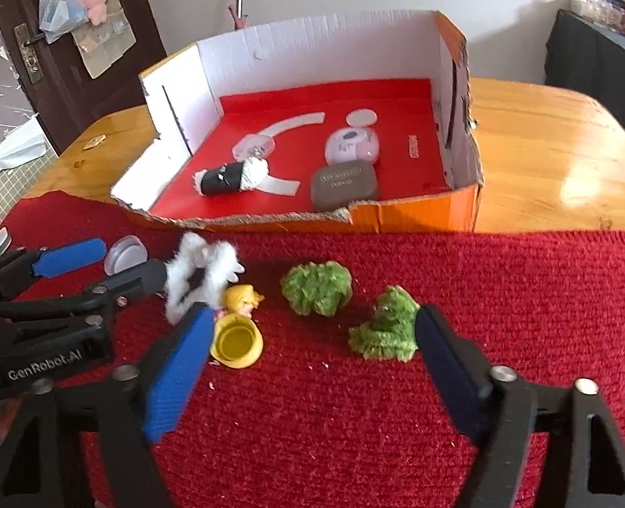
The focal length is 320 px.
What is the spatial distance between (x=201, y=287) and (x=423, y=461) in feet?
0.522

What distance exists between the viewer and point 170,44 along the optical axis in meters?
1.277

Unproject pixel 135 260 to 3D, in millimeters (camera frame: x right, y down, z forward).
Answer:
(-145, 8, 234)

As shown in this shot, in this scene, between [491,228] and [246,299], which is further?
[491,228]

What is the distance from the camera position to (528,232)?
18.9 cm

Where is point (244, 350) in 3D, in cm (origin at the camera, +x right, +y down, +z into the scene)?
(-3.8, 5.5, 17.2)

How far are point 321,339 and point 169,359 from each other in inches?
4.14

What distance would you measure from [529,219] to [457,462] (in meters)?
0.175

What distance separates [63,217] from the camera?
0.311m

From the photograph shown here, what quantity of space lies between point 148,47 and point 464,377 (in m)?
1.769

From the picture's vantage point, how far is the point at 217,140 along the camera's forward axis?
33.4cm

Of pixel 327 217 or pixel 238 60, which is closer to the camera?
pixel 327 217

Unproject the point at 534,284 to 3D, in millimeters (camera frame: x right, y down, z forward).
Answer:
(136, 22, 161)

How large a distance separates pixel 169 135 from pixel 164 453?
0.287 meters

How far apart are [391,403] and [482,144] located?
0.247 metres

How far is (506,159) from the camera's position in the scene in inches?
9.53

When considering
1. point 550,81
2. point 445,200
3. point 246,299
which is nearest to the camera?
point 445,200

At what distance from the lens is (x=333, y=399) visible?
15.0 centimetres

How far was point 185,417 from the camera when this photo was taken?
0.154m

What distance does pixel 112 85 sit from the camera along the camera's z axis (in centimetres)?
108.3

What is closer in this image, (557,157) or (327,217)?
(327,217)

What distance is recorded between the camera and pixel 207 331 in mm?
106

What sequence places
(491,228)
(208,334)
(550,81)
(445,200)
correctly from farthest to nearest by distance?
(550,81) → (491,228) → (445,200) → (208,334)
